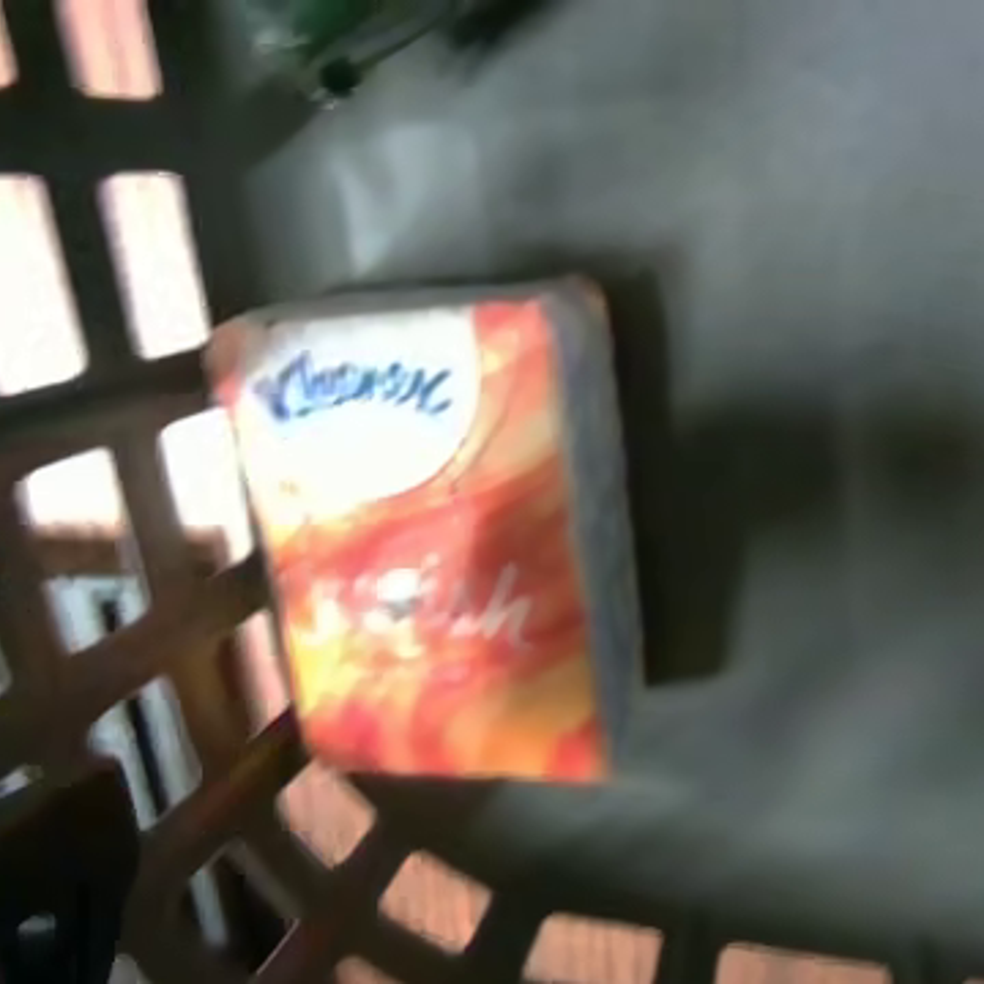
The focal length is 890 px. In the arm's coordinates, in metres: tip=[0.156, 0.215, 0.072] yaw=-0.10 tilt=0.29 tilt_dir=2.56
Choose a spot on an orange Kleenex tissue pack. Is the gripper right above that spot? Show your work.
Orange Kleenex tissue pack: pixel (444, 534)
Going straight down, the gripper lands at: (614, 653)
Error right in the picture ≈ -0.024 m
Error up in the picture ≈ 0.018 m
Picture right, in the arm's axes = (cos(yaw), sin(yaw)) = (cos(-0.10), sin(-0.10)) = (0.995, -0.100)
Picture up, in the arm's axes = (-sin(yaw), cos(yaw)) = (0.100, 0.995)
Move = error right * picture right + error up * picture up = -0.024 * (0.995, -0.100) + 0.018 * (0.100, 0.995) = (-0.022, 0.020) m
Target = tip + move = (0.156, 0.215) + (-0.022, 0.020) = (0.134, 0.235) m
Length of the move = sqrt((-0.022)^2 + 0.020^2) = 0.030 m
Lined up (within 0.02 m)? 0.030 >= 0.02, so no
